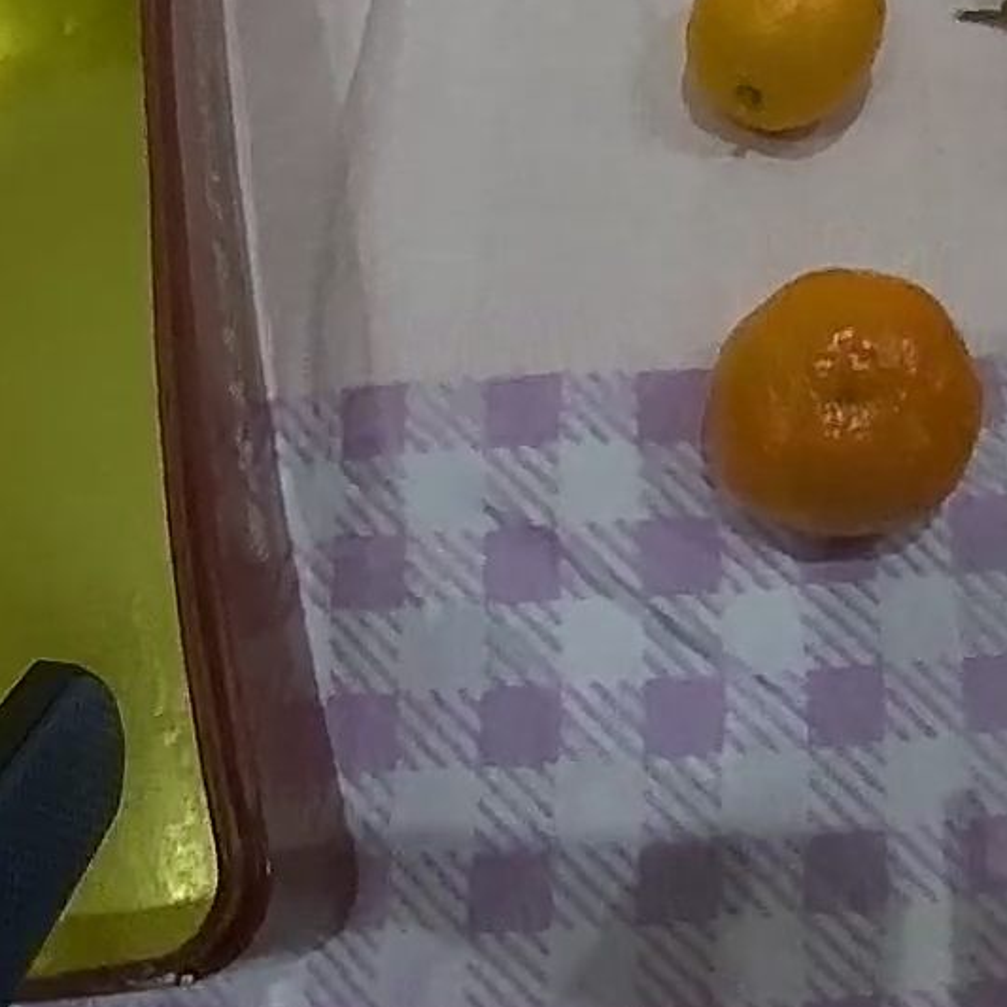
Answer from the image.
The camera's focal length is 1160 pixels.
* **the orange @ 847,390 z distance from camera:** 6 in
